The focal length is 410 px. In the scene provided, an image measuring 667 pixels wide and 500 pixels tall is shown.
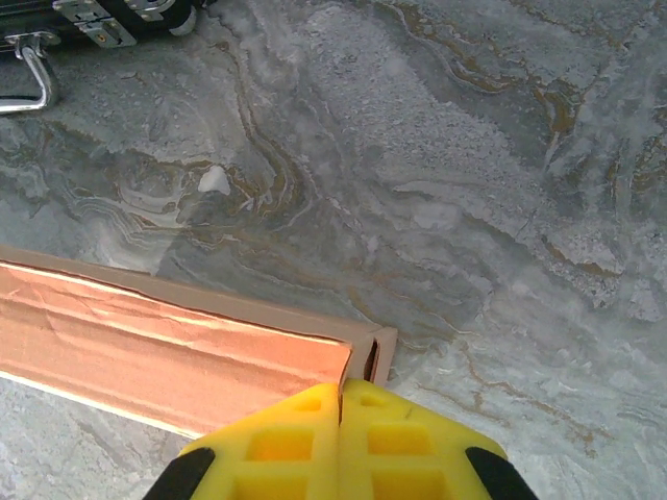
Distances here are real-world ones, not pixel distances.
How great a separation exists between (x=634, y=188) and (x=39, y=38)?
354 mm

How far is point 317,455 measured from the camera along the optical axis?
6.2 centimetres

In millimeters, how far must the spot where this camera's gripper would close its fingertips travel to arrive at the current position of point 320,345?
15

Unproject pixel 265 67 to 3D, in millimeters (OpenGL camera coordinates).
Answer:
(-44, 115, -254)

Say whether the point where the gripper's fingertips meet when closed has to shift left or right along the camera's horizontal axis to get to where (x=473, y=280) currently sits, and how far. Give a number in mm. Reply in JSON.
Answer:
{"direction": "right", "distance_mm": 71}

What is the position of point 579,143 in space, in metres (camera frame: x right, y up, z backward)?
(0.128, 0.056, -0.211)

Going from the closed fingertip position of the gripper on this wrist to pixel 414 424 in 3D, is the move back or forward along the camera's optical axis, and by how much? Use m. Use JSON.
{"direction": "back", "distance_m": 0.022}

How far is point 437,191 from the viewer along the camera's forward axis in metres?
0.222

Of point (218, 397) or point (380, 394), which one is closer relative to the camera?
point (380, 394)

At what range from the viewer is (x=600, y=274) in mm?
201

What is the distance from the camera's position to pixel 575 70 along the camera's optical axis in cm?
21.7

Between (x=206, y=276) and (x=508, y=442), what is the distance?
7.26 inches

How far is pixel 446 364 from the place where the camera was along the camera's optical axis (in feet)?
0.685

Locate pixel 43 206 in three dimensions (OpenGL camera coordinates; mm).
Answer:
(-197, 30, -272)

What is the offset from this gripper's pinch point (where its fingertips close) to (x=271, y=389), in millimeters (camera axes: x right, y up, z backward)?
(-18, -2, -16)

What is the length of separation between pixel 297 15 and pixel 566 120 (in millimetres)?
172

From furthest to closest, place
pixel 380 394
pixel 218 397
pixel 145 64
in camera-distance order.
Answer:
pixel 145 64 > pixel 218 397 > pixel 380 394

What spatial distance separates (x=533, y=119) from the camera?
0.218 meters

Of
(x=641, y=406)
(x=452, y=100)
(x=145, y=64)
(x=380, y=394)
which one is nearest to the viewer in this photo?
(x=380, y=394)

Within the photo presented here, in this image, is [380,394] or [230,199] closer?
[380,394]

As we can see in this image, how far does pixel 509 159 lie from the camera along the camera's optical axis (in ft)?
0.713

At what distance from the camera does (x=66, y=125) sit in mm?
278

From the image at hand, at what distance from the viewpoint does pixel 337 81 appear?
243mm

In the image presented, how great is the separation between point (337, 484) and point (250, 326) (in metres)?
0.061

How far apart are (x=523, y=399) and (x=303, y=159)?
17.4 centimetres

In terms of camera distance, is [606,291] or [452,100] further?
[452,100]

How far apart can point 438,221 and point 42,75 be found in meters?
0.268
